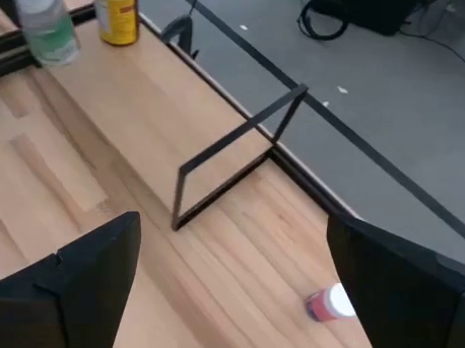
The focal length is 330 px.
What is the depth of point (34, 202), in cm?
47.8
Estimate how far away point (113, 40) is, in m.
0.58
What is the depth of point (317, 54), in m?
2.06
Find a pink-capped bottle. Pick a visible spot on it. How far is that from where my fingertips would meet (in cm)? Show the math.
Where the fingertips would meet: at (238, 222), depth ≈ 10.9 cm
Pink-capped bottle: at (330, 302), depth ≈ 38.7 cm
Ahead = object depth − fingertip depth = 38.7 − 10.9 = 27.8 cm
Right of the fingertips ≈ 13.6 cm
Down from the fingertips ≈ 14.2 cm
Straight-line distance = √(ahead² + right² + down²) = √(27.8² + 13.6² + 14.2²) = 34.1 cm
